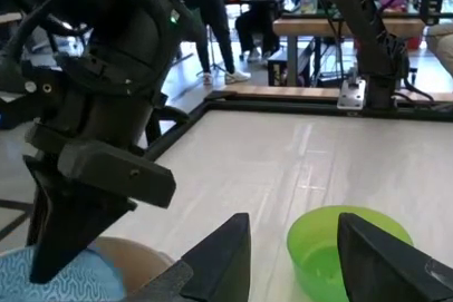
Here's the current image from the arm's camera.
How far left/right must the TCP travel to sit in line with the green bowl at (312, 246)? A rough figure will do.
Right by 5 cm

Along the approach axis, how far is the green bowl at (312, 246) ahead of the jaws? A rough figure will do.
~24 cm

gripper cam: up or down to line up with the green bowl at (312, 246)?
Down

